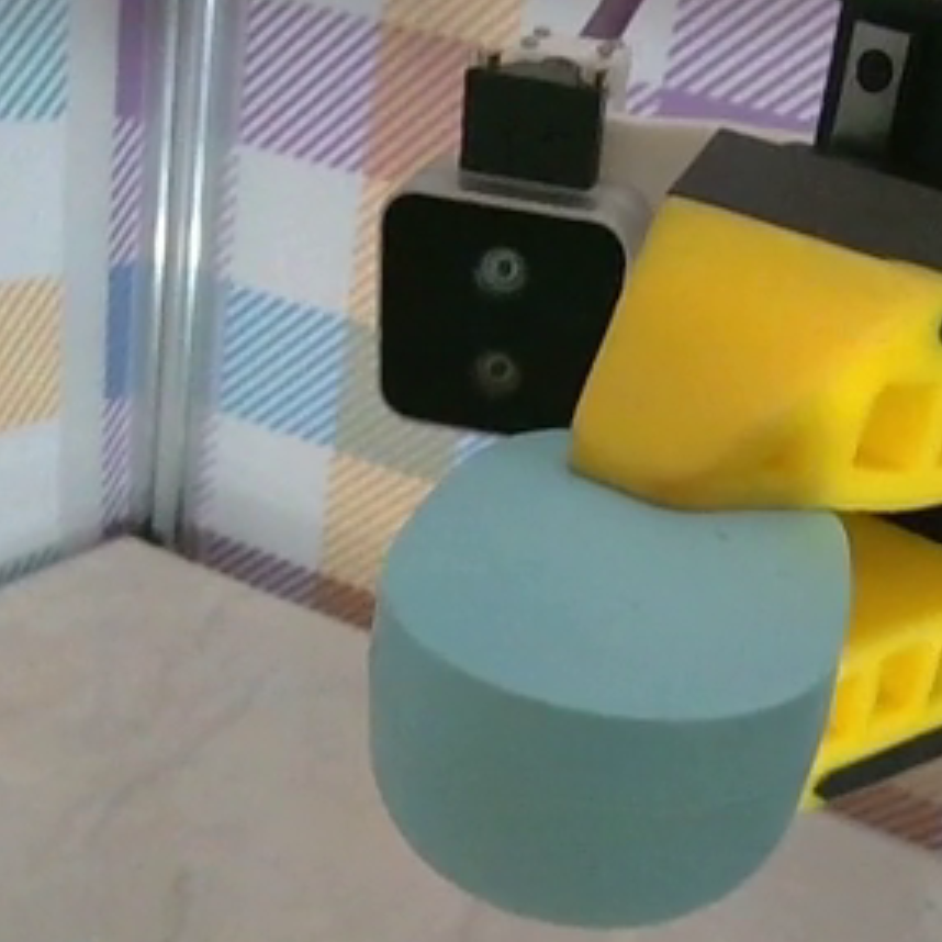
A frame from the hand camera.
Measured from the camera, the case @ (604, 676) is 4 in away.
